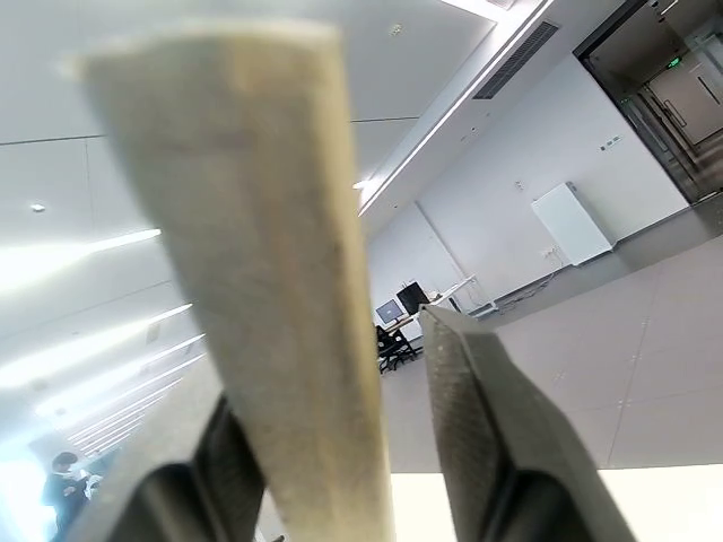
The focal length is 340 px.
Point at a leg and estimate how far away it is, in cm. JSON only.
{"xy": [260, 283], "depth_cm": 5.3}
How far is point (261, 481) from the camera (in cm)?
7.2
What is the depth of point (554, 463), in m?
0.057
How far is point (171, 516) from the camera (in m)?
0.056
